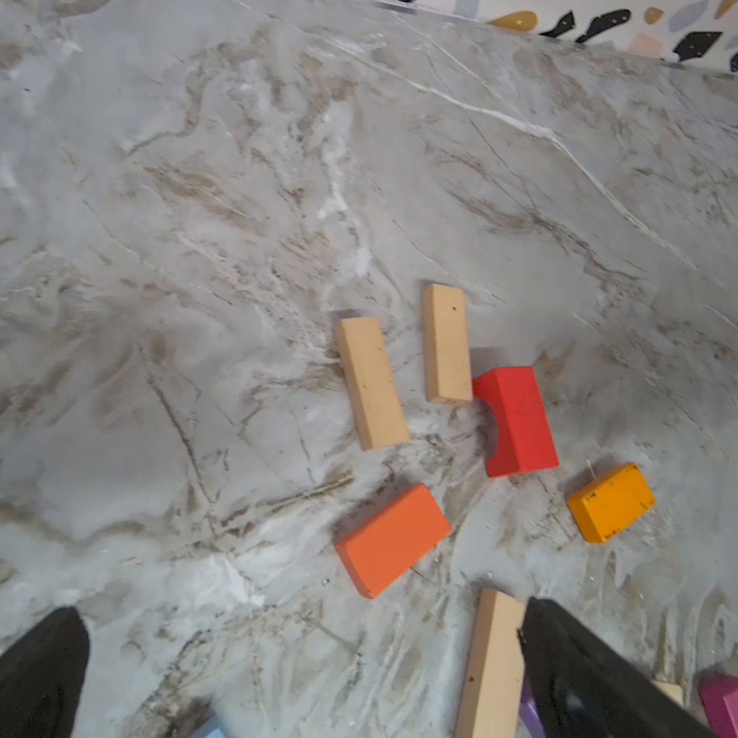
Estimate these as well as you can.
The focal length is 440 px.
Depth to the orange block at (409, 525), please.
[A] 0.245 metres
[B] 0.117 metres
A

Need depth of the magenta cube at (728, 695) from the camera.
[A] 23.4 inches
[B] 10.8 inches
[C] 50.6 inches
B

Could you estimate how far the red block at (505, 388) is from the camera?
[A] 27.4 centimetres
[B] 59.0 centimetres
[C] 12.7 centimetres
A

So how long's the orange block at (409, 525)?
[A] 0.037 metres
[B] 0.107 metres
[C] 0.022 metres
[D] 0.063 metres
D

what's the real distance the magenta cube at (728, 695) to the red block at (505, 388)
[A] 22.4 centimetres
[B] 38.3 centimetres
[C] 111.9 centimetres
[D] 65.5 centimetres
A

